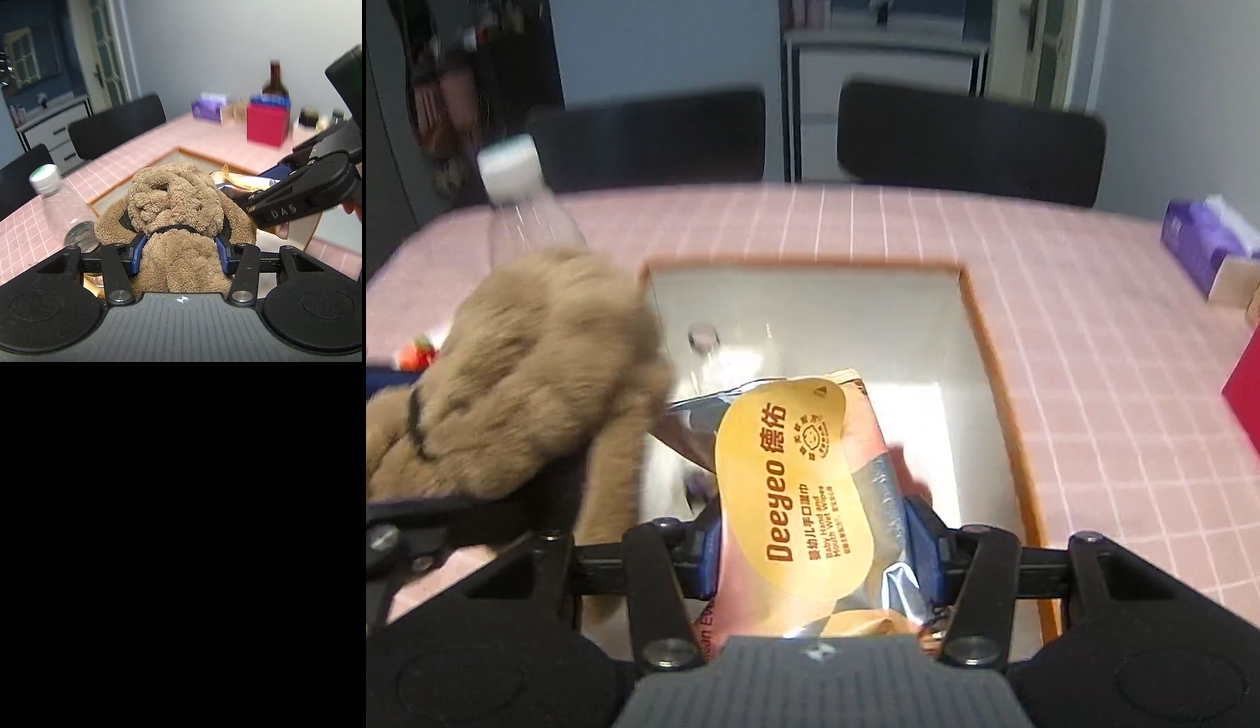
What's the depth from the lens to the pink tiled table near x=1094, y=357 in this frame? 16.8 inches.
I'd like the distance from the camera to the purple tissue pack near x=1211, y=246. It's roughly 18.9 inches from the lens.
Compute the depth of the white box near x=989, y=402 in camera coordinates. About 10.2 inches from the camera.
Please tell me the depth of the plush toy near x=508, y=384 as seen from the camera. It's roughly 4.8 inches from the lens.
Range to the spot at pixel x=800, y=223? Looks like 23.5 inches.
